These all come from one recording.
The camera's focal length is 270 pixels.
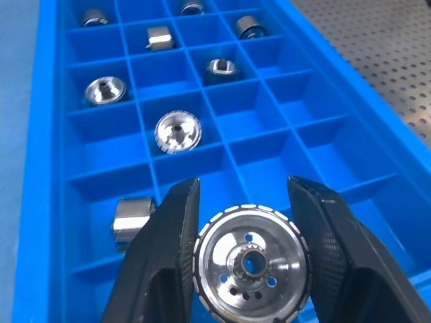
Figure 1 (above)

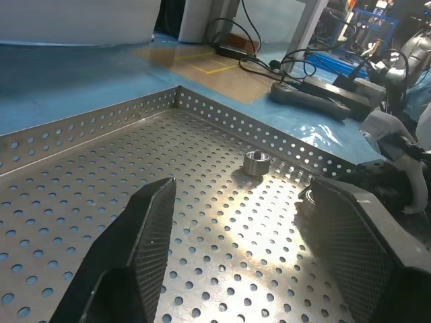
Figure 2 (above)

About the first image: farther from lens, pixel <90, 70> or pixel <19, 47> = Pixel <19, 47>.
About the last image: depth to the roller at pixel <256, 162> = 34.4 centimeters.
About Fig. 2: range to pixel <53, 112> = 34.9 centimeters.
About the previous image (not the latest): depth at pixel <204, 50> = 24.5 centimeters.
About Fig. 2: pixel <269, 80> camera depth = 83.8 centimeters.
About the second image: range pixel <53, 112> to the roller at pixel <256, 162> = 27.6 centimeters.
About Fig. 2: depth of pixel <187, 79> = 61.4 centimeters.
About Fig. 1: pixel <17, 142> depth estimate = 22.0 centimeters.
